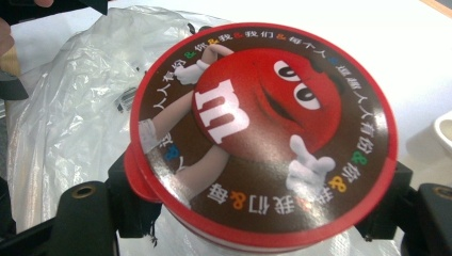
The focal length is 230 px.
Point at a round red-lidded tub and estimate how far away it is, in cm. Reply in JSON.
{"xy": [261, 154], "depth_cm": 4.4}
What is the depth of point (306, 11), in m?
0.312
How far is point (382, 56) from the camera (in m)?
0.271
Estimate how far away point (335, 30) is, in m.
0.292
